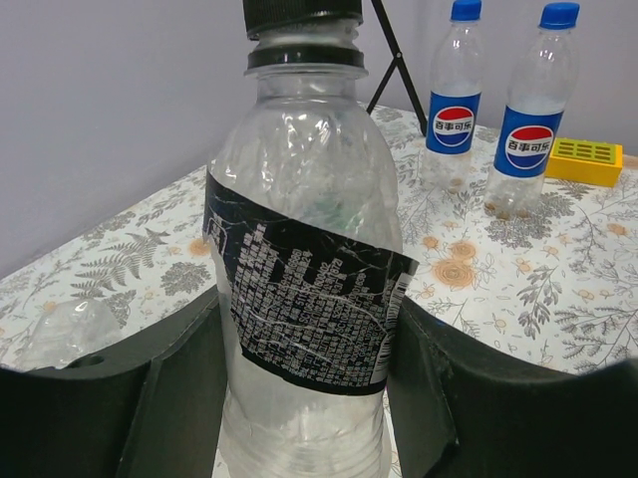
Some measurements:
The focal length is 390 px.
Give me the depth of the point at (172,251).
It's about 51.8 cm away.
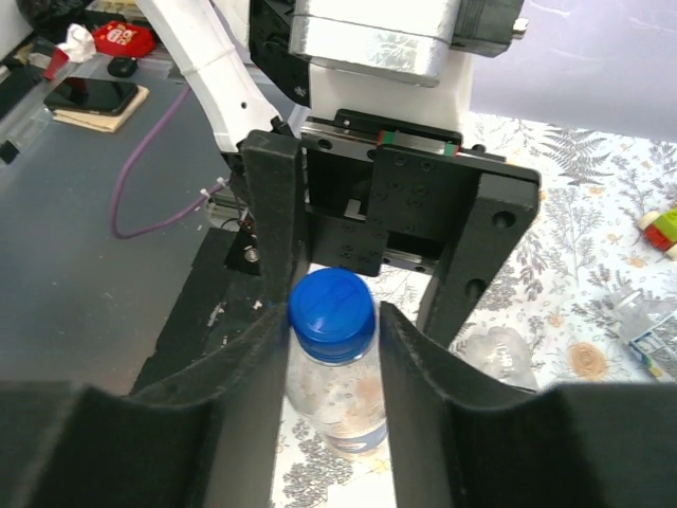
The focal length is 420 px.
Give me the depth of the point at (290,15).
It's about 23.5 cm away.
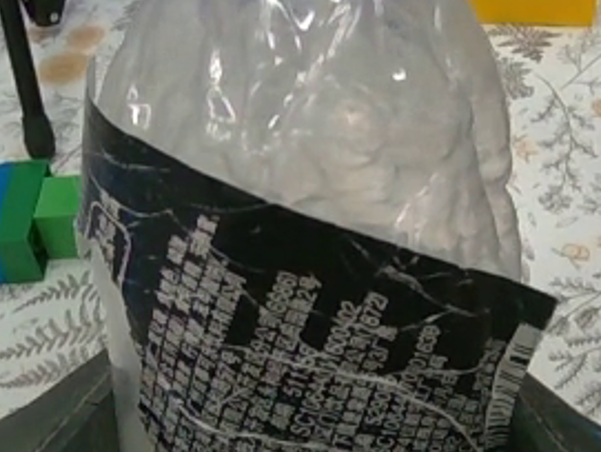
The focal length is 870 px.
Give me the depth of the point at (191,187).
It's about 8.9 cm away.
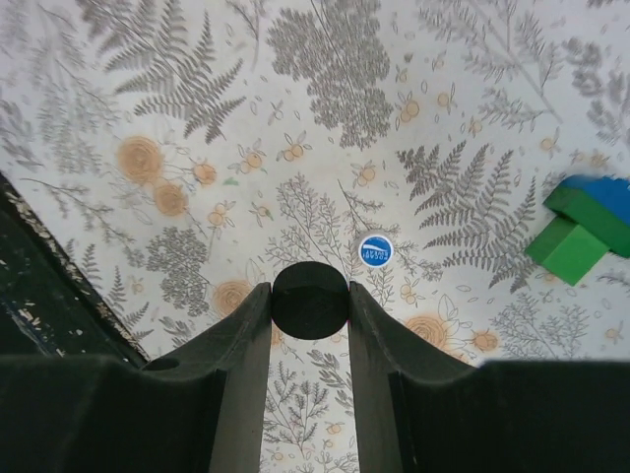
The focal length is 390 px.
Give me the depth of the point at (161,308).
It's about 36.0 cm away.
